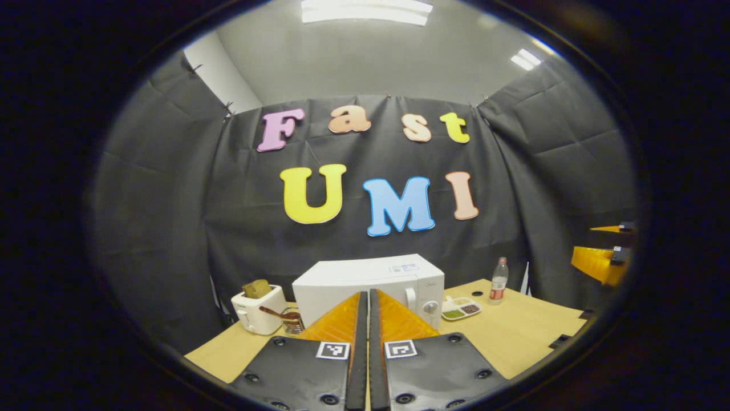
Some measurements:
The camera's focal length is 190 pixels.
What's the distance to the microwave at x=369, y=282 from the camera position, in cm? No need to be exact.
around 45 cm
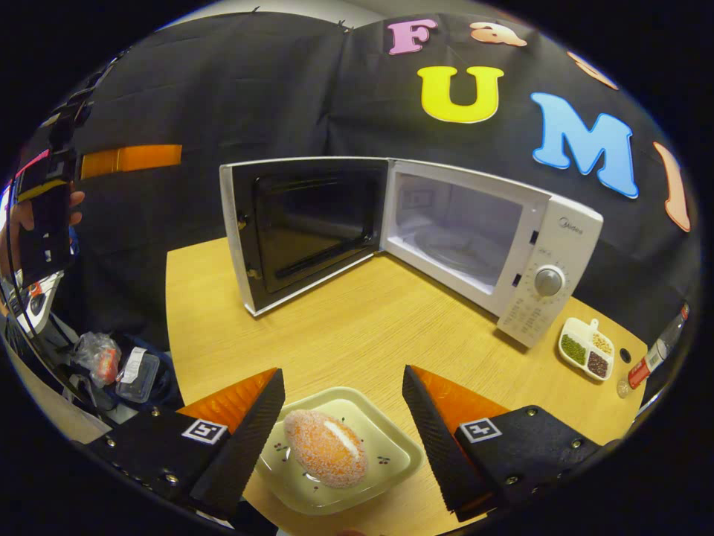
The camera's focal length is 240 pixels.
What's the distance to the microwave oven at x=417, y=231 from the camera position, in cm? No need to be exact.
around 57 cm
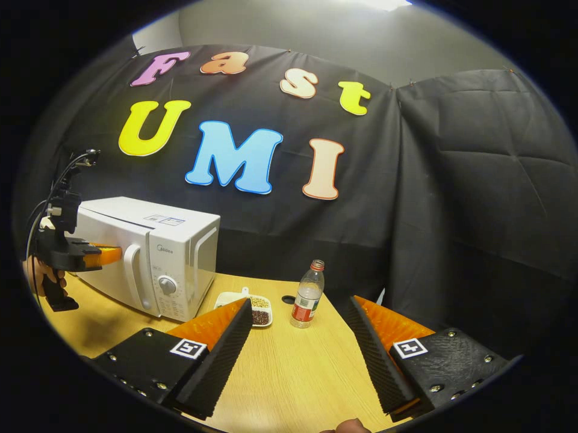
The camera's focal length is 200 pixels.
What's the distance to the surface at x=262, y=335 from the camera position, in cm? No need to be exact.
around 36 cm
